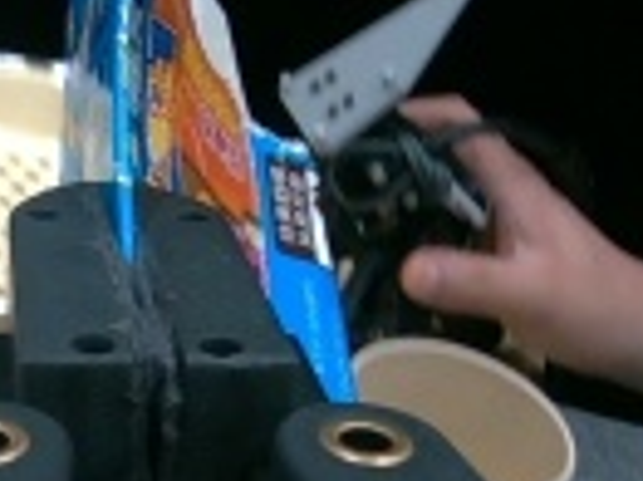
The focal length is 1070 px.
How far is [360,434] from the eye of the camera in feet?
0.274

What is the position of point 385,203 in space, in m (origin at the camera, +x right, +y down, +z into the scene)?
(0.022, -0.014, 0.437)

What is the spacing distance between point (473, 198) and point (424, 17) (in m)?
0.074

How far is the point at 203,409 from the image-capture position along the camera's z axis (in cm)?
8.6

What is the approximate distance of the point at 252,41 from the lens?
1.162 meters

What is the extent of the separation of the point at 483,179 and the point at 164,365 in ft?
1.240

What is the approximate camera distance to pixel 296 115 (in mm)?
444

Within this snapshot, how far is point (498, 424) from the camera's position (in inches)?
15.34

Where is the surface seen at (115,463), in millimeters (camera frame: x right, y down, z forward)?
(-17, 18, 86)

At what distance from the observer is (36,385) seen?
83 mm

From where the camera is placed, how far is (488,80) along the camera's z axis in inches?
44.63

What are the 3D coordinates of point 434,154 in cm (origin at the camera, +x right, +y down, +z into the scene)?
(4.0, -3.3, 43.9)

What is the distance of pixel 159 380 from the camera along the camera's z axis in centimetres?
8.7

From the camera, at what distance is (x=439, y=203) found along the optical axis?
439 mm
